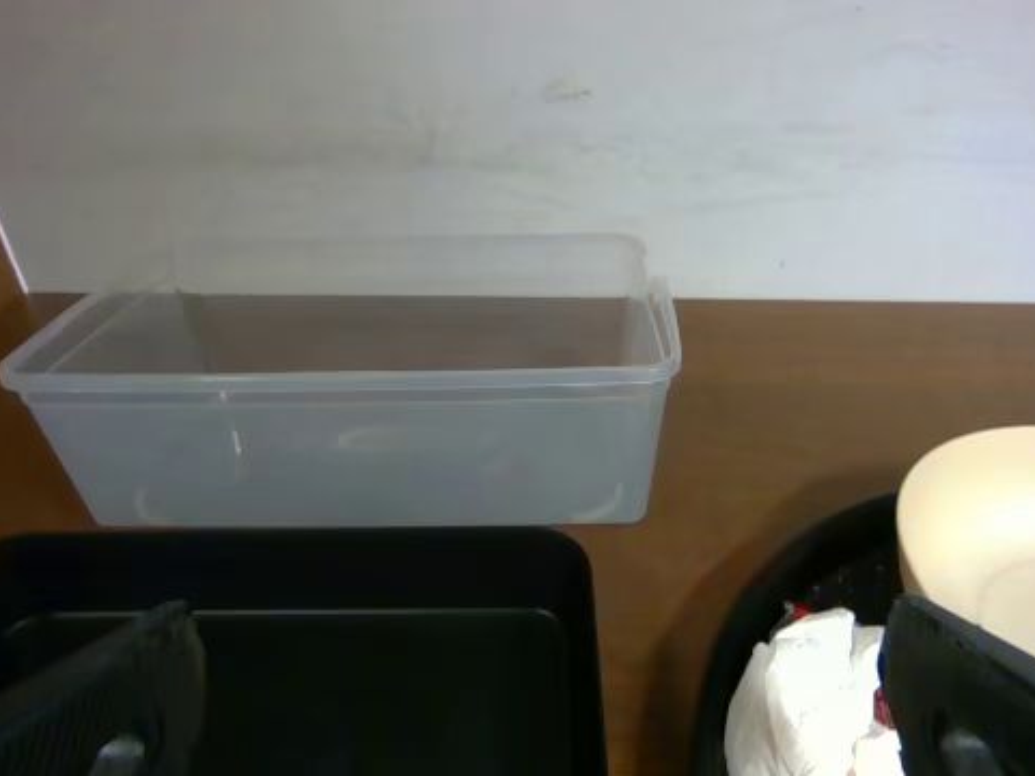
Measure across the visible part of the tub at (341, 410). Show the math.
True span ~ 29.0 cm
Opposite edges: (9, 388), (669, 378)
Span in pixels = sqrt((669 - 9)**2 + (388 - 378)**2) = 660 px
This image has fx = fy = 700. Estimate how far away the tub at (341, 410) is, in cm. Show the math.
Depth = focal length * true span / span in pixels = 700 * 29.0 / 660 = 30.8 cm
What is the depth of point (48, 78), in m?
0.55
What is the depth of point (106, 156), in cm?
57.9
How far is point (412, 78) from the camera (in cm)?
53.3
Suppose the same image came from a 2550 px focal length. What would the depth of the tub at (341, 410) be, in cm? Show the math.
Depth = focal length * true span / span in pixels = 2550 * 29.0 / 660 = 112.0 cm
